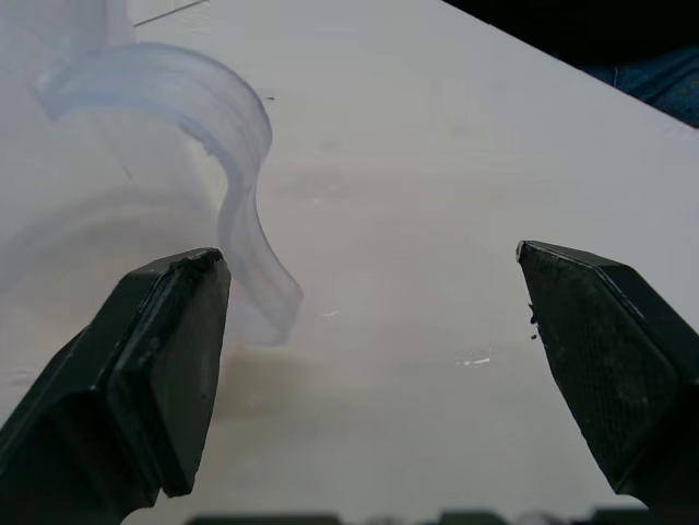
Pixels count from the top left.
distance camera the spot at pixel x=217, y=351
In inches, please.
That's 3 in.
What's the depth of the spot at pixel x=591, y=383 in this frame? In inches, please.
3 in or so.
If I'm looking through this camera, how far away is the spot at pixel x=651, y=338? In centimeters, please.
6 cm, roughly.
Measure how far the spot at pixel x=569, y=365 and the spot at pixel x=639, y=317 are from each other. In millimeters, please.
About 20 mm.
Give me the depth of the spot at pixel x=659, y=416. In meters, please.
Somewhere near 0.06 m.
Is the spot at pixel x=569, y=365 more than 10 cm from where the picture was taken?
no
